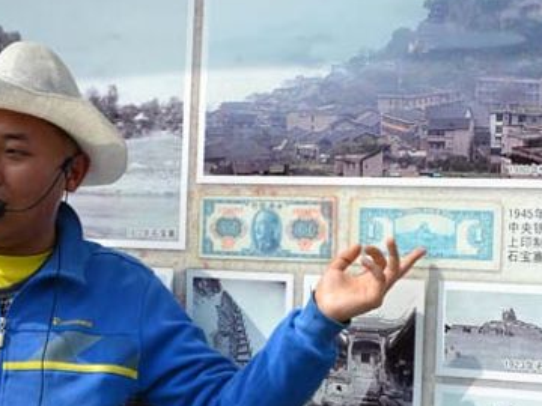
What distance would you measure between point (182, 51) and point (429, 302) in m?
0.87

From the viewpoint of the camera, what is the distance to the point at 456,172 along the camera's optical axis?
2.15 meters

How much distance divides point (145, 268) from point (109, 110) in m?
0.45

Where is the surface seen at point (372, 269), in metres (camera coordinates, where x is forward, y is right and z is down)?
(2.04, 0.21, 0.14)

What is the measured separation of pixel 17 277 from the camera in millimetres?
2193

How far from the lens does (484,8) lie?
2.14 meters

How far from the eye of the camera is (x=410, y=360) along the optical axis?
2190mm

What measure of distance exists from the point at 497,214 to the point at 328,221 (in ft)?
1.29

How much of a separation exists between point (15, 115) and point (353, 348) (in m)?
0.91

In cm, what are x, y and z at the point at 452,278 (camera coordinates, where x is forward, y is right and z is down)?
(216, 41, 17)

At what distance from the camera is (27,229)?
217 centimetres

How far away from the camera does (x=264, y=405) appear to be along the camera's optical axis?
2.07 meters

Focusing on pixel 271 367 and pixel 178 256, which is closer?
pixel 271 367

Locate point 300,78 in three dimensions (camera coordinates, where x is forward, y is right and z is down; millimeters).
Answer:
(2311, 71, -297)

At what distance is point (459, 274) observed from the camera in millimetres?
2156

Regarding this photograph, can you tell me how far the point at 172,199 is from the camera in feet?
7.96

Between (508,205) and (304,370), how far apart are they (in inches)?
22.5

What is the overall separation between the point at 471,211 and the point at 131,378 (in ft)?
2.74

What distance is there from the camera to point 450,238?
7.07 feet
